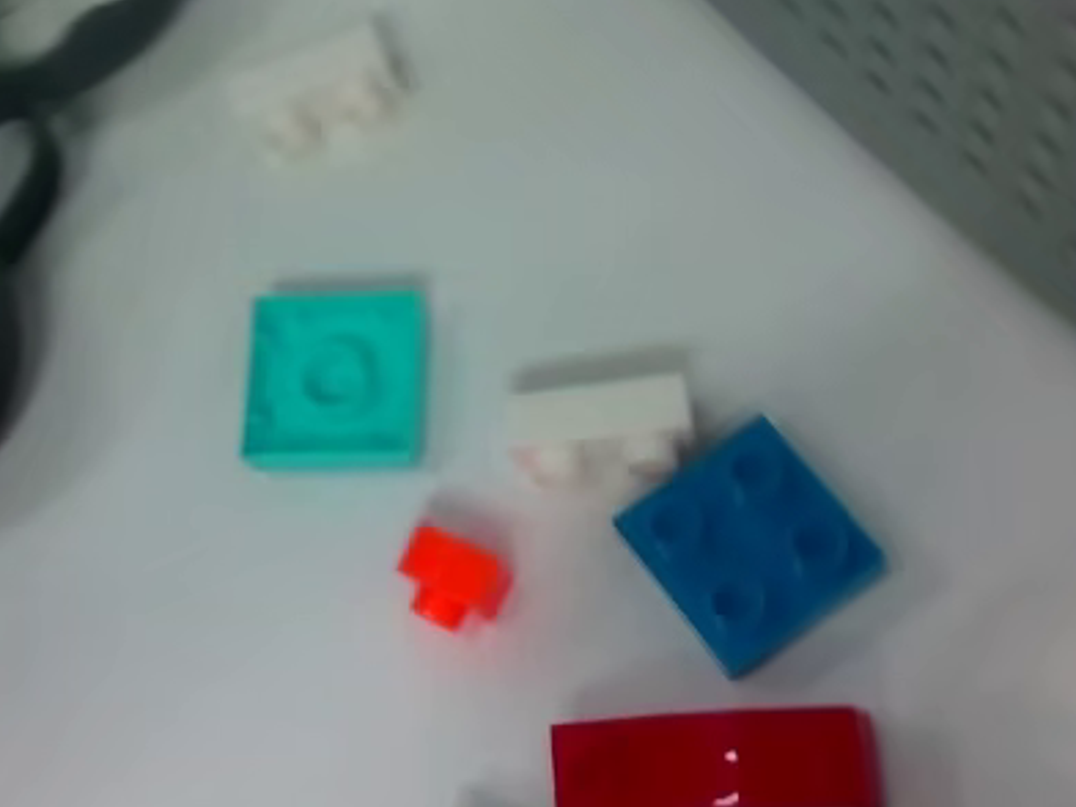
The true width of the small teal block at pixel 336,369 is 3.3 centimeters.
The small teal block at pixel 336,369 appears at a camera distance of 31.0 centimeters.
